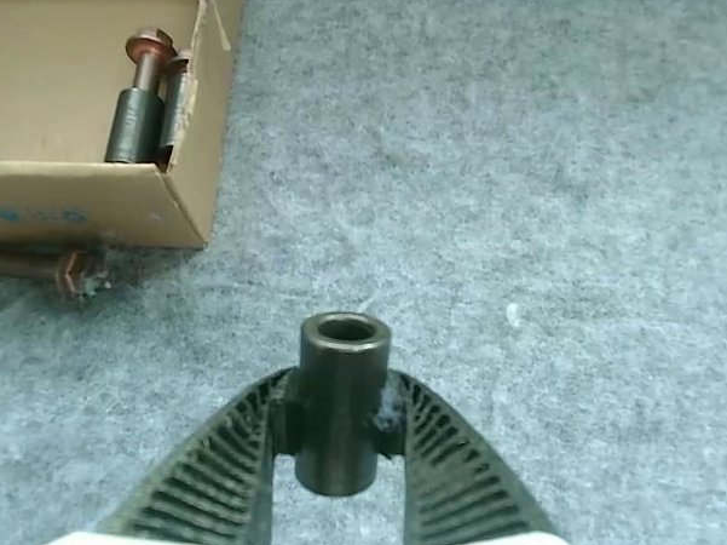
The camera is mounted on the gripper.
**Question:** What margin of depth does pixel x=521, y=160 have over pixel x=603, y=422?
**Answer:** approximately 1.6 inches

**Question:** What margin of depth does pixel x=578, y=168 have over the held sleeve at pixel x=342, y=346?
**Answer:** approximately 4.8 inches

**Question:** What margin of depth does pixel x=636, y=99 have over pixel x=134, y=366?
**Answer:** approximately 1.7 inches

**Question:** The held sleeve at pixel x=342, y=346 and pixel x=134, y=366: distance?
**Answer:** approximately 4.8 inches

